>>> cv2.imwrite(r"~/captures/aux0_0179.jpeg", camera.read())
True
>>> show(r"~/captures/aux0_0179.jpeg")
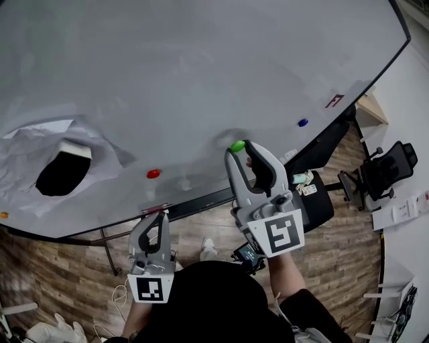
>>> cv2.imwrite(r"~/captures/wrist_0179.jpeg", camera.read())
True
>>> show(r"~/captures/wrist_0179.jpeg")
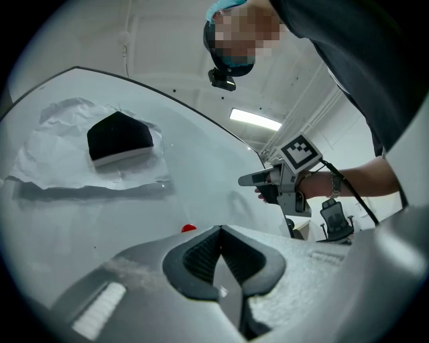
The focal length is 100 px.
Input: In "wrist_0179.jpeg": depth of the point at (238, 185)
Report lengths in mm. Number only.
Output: 338
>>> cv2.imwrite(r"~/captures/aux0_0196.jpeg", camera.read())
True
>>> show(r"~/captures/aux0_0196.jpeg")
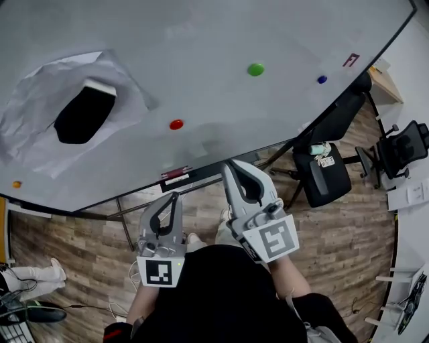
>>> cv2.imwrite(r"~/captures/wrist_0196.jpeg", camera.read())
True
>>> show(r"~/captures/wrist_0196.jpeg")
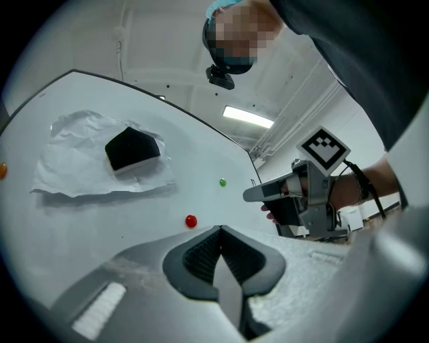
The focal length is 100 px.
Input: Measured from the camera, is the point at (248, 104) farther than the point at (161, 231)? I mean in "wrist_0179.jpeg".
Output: Yes.
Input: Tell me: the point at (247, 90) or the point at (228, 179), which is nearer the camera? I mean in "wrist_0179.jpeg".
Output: point at (228, 179)
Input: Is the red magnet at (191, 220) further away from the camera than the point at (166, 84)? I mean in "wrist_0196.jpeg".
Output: No.
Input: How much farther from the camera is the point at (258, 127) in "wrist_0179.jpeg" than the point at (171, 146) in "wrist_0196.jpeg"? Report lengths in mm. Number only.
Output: 2418
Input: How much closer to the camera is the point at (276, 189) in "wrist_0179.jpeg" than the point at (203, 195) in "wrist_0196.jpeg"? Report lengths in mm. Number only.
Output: 70
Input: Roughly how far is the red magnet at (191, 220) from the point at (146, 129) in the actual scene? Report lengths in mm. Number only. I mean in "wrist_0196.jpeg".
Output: 268
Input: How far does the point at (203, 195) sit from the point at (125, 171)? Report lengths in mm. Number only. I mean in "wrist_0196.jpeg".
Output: 203
